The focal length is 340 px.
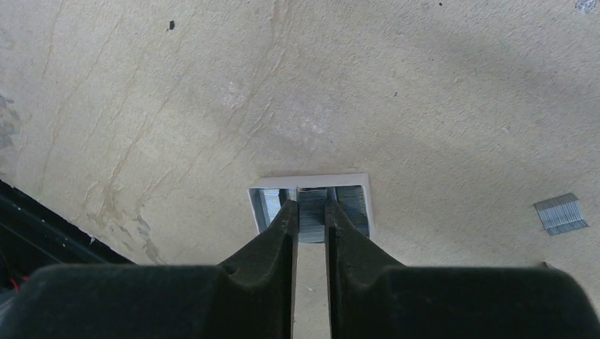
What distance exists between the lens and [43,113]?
0.201 m

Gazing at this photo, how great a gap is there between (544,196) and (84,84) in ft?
0.743

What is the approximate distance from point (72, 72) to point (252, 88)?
0.106 m

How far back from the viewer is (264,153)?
6.39 inches

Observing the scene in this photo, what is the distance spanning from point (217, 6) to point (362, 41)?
0.064 meters

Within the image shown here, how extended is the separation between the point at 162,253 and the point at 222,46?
135 mm

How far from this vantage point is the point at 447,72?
123 millimetres

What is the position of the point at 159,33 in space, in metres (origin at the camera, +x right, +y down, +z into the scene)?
(-0.065, -0.063, 0.157)

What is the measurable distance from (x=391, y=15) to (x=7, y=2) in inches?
7.70

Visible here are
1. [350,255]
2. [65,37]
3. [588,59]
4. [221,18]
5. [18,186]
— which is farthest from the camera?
[18,186]

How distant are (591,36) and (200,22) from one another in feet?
0.484

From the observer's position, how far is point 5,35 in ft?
0.618

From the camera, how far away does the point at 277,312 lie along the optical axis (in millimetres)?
63

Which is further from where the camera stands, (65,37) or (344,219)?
(65,37)

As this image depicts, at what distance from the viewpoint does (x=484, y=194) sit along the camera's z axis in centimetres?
13.5

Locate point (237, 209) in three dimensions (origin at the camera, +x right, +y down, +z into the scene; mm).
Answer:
(-33, 21, 180)

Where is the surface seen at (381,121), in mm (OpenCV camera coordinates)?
(34, -20, 138)

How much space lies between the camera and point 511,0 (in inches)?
4.28

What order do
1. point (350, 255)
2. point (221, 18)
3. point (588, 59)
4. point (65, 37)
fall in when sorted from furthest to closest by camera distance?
point (65, 37) > point (221, 18) > point (588, 59) > point (350, 255)

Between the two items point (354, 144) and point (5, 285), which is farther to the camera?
point (5, 285)

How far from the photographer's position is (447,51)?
12.1 cm

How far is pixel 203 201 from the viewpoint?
7.32 inches

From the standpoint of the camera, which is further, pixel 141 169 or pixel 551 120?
pixel 141 169
